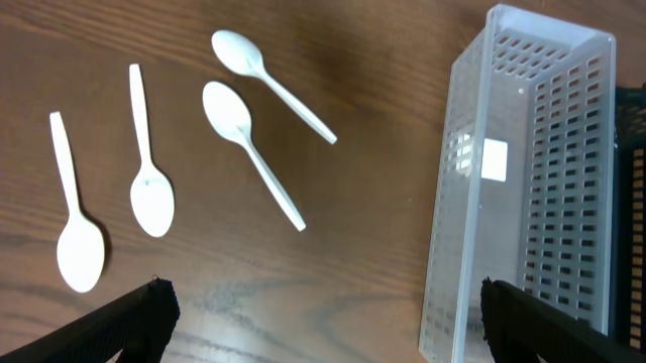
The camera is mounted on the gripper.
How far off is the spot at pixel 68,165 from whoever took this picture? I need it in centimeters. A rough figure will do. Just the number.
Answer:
30
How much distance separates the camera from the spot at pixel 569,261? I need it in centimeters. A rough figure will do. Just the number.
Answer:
30
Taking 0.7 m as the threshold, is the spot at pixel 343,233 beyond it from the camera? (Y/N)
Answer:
N
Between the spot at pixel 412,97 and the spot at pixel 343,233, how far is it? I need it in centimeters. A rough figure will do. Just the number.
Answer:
17
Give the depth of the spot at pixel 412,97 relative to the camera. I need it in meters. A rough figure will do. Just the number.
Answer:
0.36
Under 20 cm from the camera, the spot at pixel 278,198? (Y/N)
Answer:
N
